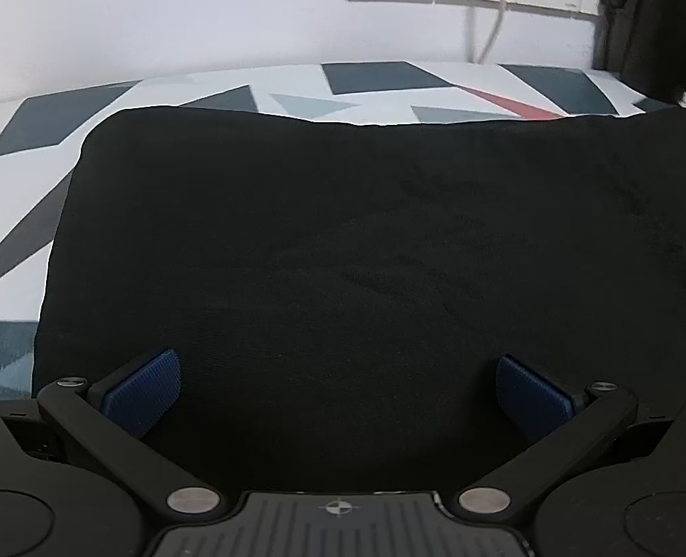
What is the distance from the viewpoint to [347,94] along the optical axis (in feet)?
1.203

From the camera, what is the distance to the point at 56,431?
3.15 inches

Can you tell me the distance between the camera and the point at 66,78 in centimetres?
37.0

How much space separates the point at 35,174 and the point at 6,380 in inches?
6.33

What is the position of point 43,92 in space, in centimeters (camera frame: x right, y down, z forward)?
(-27.6, -16.5, 37.2)

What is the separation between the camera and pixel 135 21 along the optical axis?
1.173ft

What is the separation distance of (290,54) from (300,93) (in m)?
0.082

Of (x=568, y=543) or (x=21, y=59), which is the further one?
(x=21, y=59)

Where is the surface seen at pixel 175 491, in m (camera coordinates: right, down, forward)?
(-0.024, 0.032, 0.065)

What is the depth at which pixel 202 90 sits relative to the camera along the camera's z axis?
1.195 ft

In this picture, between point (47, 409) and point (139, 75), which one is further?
point (139, 75)

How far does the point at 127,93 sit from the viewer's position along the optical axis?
0.358m

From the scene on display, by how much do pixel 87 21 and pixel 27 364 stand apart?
32.4 centimetres

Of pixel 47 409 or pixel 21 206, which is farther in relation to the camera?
pixel 21 206

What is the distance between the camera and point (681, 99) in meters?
0.434

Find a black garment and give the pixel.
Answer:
(436, 250)

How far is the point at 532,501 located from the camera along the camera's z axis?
63 mm

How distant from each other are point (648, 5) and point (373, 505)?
0.551 m
